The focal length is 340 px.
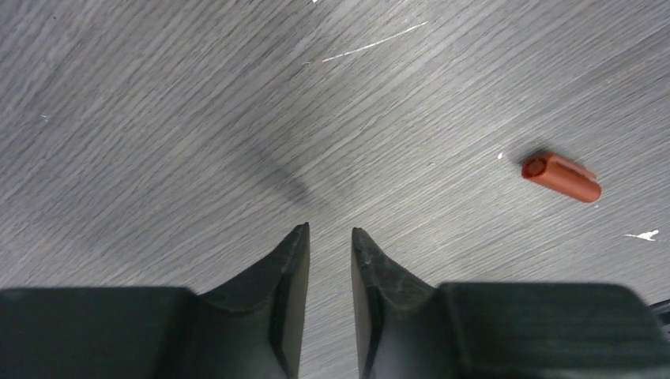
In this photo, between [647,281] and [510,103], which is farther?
[647,281]

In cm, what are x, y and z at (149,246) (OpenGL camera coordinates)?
(-9.2, -2.7, -16.9)

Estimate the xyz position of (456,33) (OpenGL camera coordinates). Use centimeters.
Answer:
(4.2, 5.4, -11.6)

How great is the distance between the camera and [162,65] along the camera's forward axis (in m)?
0.114

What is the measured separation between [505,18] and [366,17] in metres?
0.047

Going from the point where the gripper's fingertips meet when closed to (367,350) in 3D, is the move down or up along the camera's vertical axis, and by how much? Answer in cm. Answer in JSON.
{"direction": "down", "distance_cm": 2.3}

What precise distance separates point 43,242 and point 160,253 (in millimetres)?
52

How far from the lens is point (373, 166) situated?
150 mm

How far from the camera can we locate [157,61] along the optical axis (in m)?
0.113

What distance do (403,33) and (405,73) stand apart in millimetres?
14

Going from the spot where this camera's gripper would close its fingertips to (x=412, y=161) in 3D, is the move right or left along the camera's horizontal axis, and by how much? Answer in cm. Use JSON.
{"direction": "right", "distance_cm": 3.6}

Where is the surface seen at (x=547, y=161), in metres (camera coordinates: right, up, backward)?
(0.093, 0.013, -0.148)

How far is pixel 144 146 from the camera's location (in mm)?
133

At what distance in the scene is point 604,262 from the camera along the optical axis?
0.706 ft

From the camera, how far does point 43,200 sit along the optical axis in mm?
145

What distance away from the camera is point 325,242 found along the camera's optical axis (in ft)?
0.585

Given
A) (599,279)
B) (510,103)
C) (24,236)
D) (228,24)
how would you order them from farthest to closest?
(599,279) > (24,236) > (510,103) > (228,24)

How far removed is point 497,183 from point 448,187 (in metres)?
0.024

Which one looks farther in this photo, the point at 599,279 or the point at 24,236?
the point at 599,279

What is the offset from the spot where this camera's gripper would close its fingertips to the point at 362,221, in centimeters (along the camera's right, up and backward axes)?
(1.6, 0.3, -2.1)

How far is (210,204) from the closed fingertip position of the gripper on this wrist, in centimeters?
5.5

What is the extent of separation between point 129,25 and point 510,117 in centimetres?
14.2

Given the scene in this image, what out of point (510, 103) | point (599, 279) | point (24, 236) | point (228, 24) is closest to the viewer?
point (228, 24)

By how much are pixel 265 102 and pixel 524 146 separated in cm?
11.3

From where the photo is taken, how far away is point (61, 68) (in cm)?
11.1

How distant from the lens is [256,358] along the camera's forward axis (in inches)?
2.37
